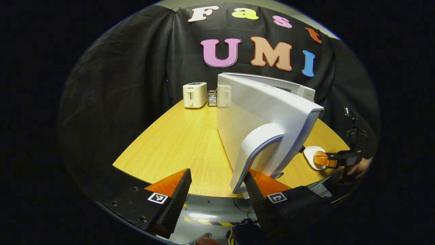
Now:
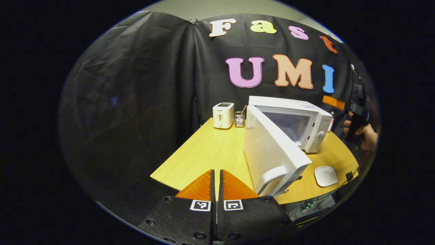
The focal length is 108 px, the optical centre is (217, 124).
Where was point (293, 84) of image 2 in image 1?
[271, 64]
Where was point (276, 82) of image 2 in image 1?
[253, 61]
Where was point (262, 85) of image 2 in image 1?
[238, 65]
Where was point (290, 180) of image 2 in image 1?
[296, 144]
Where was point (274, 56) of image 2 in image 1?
[251, 38]
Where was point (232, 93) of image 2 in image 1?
[206, 74]
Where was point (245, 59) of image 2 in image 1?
[221, 40]
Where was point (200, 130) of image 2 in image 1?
[169, 111]
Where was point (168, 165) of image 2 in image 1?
[132, 150]
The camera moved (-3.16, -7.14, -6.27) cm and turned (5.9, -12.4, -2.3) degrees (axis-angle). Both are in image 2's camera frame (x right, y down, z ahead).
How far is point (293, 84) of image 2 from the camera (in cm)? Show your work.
In image 1: (271, 64)
Lens distortion: too large to triangulate
Depth by eye: about 62.0 cm
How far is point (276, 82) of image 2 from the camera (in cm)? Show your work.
In image 1: (253, 61)
Lens distortion: too large to triangulate
Depth by eye: about 66.8 cm
